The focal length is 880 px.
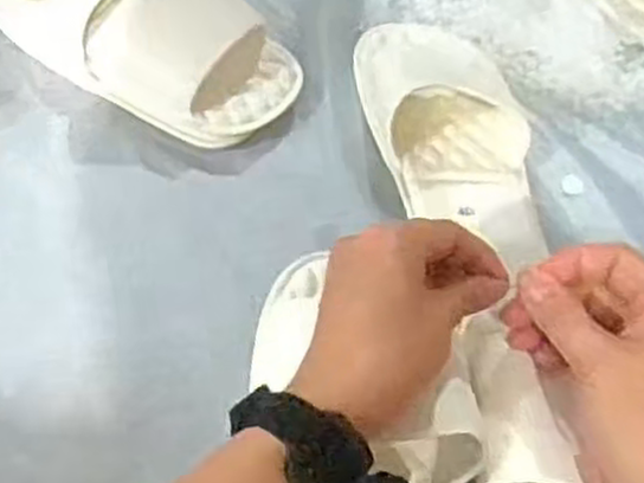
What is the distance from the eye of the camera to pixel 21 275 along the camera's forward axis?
503 mm

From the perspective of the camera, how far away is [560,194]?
609mm

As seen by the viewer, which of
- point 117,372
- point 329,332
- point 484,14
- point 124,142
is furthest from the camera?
point 484,14

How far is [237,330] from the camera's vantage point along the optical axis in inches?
19.53

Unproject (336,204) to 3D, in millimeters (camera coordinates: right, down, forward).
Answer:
(7, -24, 562)

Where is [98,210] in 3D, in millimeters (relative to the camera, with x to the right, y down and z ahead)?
(-140, -19, 539)

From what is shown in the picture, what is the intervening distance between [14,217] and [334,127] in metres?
0.221

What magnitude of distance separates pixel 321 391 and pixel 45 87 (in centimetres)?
31.6

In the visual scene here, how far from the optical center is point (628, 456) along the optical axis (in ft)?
1.381

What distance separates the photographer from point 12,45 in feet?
1.945

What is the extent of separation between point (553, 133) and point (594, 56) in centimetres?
8.1

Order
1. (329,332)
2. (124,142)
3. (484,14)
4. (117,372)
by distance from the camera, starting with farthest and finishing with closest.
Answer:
(484,14) → (124,142) → (117,372) → (329,332)

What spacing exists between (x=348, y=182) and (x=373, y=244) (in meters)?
0.146

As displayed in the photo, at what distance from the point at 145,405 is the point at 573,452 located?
211mm

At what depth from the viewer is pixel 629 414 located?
0.421m

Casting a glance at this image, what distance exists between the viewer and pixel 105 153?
1.847 feet

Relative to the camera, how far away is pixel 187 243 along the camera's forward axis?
0.531 metres

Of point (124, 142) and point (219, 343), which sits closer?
point (219, 343)

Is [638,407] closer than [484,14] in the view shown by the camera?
Yes

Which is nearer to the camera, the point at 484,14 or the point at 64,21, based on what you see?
the point at 64,21

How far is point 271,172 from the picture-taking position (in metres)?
0.571

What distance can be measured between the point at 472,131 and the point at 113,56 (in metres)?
0.246

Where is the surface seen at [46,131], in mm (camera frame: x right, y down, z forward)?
(-183, -73, 565)
